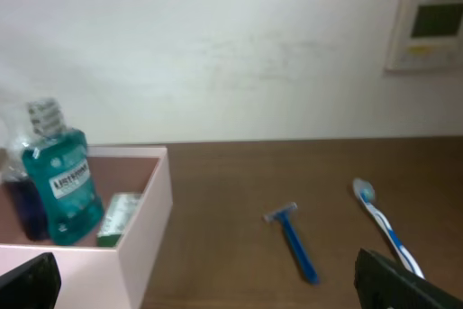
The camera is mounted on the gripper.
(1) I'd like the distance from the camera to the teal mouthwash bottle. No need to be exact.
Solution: 12in.
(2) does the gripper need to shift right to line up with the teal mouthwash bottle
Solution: No.
